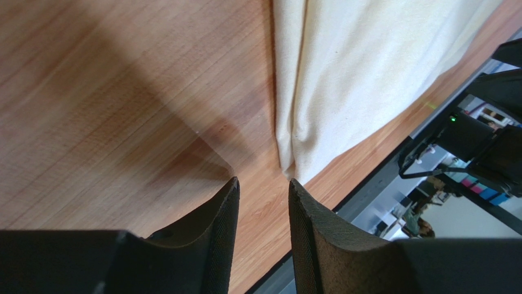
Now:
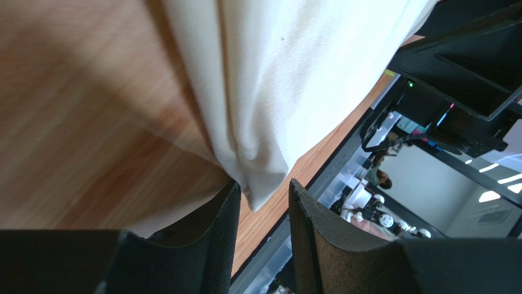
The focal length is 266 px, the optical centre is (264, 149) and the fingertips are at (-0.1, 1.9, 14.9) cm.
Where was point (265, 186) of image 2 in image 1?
[307, 167]
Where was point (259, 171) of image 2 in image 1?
[305, 152]
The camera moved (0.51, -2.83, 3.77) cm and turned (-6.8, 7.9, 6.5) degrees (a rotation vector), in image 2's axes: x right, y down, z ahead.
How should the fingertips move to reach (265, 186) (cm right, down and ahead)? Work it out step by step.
Same point in image 1: (307, 167)
Lens distortion: small
Corrected for the turn = (307, 167) rotated by (6.8, -7.9, -6.5) degrees = (270, 133)
Disparity in y = 133 - 186 = -53 px
Pixels from centre = 133 - 149 = -16 px
Depth = (focal length * move down - pixels from centre * move ahead) / disparity = (266 * (-2.83) - (-16) * 3.77) / (-53) = (-752.78 - (-60.32)) / (-53) = -692.46 / (-53) = 13.1 cm
Right of the camera = (x - centre x) * depth / focal length = (265 - 264) * 13.1 / 266 = 0.0 cm
Down from the camera = (y - centre y) * depth / focal length = (186 - 149) * 13.1 / 266 = 1.8 cm
Offset = (right, down, depth) - fingertips = (0.0, 1.8, 13.1) - (-0.1, 1.9, 14.9) = (0.1, -0.1, -1.8) cm
If I closed now, would that point be between the fingertips? maybe
